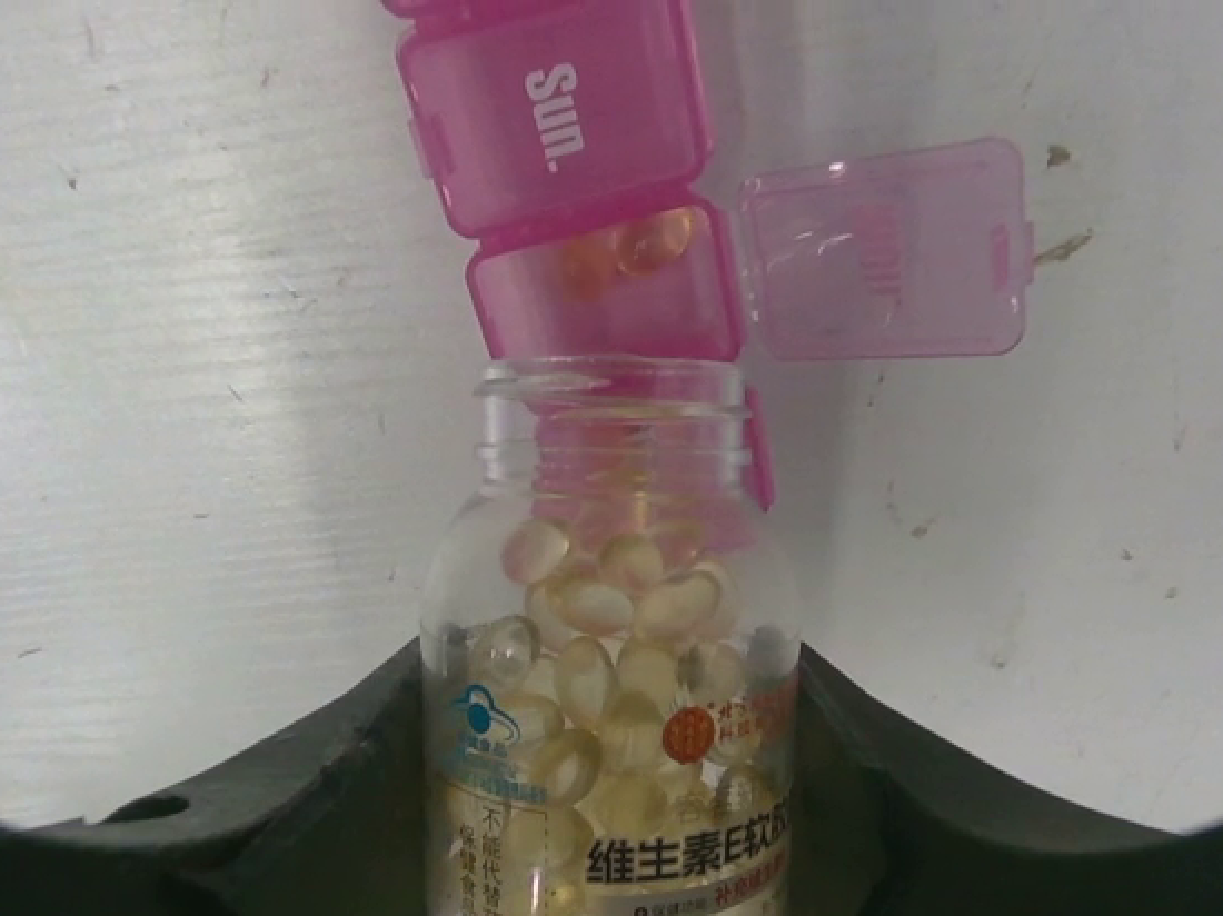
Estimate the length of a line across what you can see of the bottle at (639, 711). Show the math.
Real span ~ 4.5 cm
Endpoints: (425, 711), (792, 711)
Span in pixels = 792 - 425 = 367 px
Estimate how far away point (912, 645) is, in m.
0.192
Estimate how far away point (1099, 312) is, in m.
0.158
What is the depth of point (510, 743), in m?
0.096
